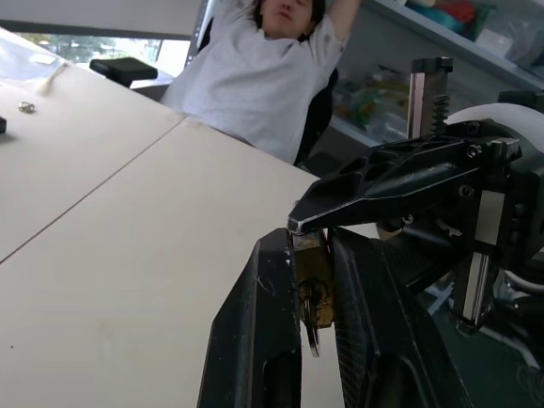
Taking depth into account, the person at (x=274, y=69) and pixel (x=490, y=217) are 35.4in apart.
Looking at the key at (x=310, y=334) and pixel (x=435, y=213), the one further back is pixel (x=435, y=213).
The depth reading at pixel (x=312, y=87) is 40.2in.
